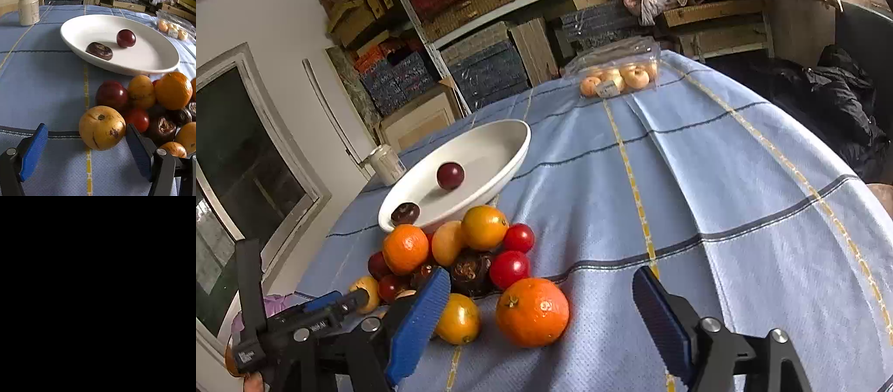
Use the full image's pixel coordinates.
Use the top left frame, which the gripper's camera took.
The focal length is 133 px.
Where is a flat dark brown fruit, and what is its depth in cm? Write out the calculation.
Pixel: (99, 51)
Edge pixels: (87, 45), (112, 55)
Size in the image = sqrt((112 - 87)**2 + (55 - 45)**2) = 27 px
Actual size ~ 4.2 cm
Distance from the camera = focal length * actual size / size in the image = 133 * 4.2 / 27 = 20.7 cm
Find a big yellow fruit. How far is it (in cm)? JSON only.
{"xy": [102, 127], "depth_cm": 11.1}
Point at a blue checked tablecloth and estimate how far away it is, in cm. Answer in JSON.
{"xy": [21, 84], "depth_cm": 18.3}
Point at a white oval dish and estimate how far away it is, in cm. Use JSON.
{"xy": [151, 51], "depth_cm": 27.3}
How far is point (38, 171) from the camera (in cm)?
10.9
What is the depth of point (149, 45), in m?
0.293
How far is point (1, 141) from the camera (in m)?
0.122
